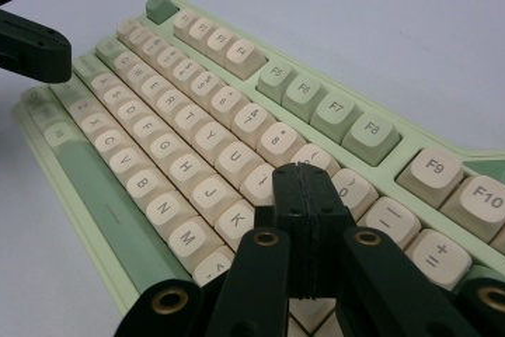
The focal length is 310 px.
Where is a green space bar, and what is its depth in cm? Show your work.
Position in the image: (152, 266)
Edge pixels: (101, 230), (133, 205)
Size in the image = sqrt((133 - 101)^2 + (230 - 205)^2) = 41 px
Real size ≈ 1.7 cm
Depth = focal length * real size / size in the image = 310 * 1.7 / 41 = 12.9 cm
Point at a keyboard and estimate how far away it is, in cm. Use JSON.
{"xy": [187, 108], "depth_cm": 15.9}
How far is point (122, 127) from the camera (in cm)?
17.1
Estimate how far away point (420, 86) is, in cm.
18.3
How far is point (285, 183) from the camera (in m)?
0.089
